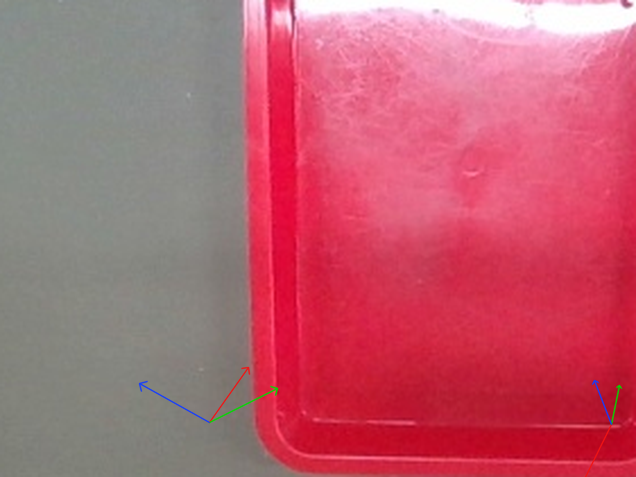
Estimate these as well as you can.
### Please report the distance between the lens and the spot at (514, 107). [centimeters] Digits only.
52.7

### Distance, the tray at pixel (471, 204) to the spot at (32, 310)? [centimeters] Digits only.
29.5

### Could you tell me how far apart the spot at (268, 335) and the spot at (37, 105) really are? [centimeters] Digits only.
20.6

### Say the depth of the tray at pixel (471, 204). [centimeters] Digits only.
54.2

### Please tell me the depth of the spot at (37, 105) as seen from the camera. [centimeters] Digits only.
58.9

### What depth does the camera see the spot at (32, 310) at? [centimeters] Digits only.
61.2

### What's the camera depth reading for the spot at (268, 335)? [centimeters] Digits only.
55.1

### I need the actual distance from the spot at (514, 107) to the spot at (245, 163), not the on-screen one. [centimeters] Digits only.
17.2

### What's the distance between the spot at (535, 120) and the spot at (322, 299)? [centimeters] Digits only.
17.6

